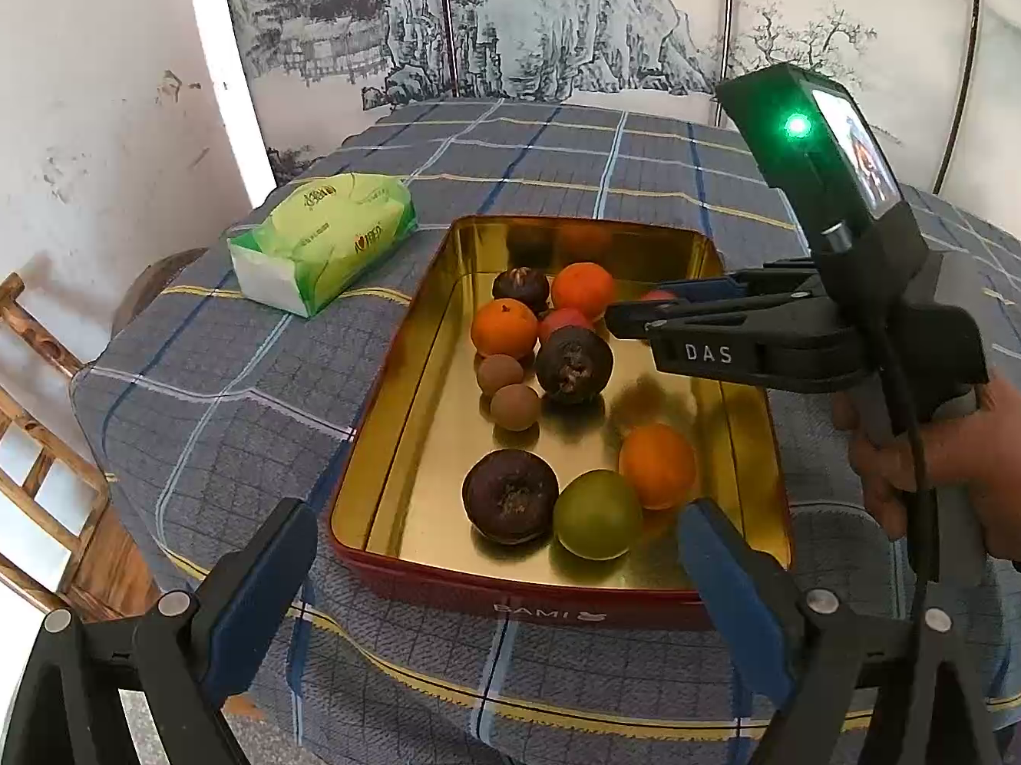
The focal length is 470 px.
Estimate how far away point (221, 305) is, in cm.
34.4
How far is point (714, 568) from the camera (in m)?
0.088
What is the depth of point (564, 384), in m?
0.236
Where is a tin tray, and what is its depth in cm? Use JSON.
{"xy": [401, 527], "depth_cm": 21.0}
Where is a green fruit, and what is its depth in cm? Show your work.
Pixel: (597, 516)
Edge pixels: (566, 549), (629, 486)
Apparent size = √((629 - 566)² + (549 - 486)²) = 89 px
Real size ≈ 3.6 cm
Depth = focal length × real size / apparent size = 470 × 3.6 / 89 = 19.0 cm
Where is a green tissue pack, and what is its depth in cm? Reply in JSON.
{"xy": [341, 222], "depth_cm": 32.1}
